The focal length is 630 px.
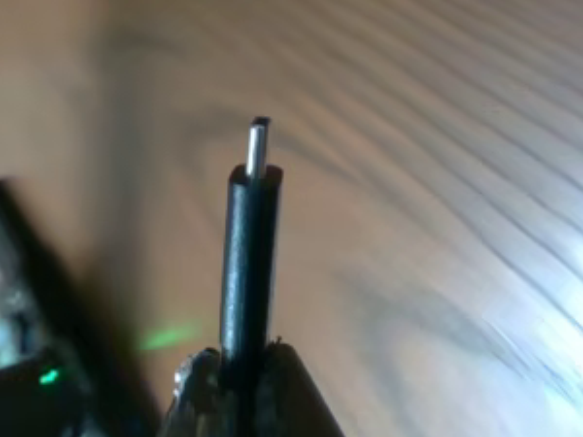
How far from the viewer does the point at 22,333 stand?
1.338 ft

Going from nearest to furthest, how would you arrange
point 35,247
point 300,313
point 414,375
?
1. point 414,375
2. point 300,313
3. point 35,247

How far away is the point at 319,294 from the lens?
0.725 feet

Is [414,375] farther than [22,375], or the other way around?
[22,375]

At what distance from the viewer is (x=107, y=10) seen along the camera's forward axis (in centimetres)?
29.8

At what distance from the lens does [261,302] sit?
0.086m

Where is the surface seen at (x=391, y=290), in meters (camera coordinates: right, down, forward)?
(0.029, 0.021, 0.196)

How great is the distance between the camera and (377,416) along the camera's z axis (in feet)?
0.693

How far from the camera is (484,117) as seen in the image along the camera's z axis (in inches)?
6.29

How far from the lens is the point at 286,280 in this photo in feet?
0.762

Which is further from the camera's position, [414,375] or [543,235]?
[414,375]

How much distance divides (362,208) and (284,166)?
0.037 meters

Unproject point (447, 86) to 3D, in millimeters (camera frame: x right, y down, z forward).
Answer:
(40, -35, 166)

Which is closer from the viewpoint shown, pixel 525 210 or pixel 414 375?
pixel 525 210

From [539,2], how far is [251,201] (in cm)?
9.8

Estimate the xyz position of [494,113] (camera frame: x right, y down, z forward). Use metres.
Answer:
(0.049, -0.026, 0.158)

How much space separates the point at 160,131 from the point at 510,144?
169 mm

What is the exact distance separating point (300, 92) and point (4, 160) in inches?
13.70

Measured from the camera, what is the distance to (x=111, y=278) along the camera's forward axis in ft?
1.163

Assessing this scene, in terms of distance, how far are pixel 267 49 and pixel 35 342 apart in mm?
272

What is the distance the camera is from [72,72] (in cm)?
34.4

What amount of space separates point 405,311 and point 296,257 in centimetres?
4.8

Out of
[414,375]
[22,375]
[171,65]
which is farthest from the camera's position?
[22,375]
